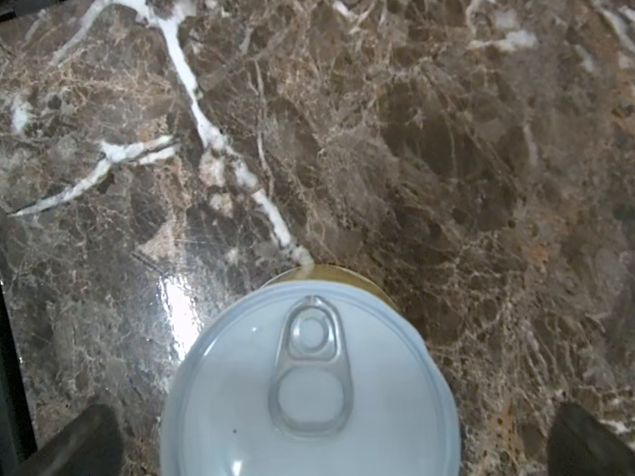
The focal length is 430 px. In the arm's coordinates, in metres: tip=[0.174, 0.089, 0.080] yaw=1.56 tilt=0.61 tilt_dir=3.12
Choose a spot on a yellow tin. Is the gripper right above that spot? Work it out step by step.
Yellow tin: pixel (311, 435)
Where the gripper would land: (326, 408)
Offset right in the picture ≈ -0.004 m
Offset up in the picture ≈ -0.006 m
Picture right, in the arm's axes = (cos(yaw), sin(yaw)) = (cos(1.56), sin(1.56)) = (0.011, 1.000)
Picture up, in the arm's axes = (-sin(yaw), cos(yaw)) = (-1.000, 0.011)
Move = offset right × picture right + offset up × picture up = -0.004 × (0.011, 1.000) + (-0.006) × (-1.000, 0.011) = (0.006, -0.004) m
Goal = tip + move = (0.174, 0.089) + (0.006, -0.004) = (0.180, 0.085) m
Length of the move = √(0.006² + (-0.004)²) = 0.007 m
Lined up (within 0.02 m)? 0.007 < 0.02, so yes
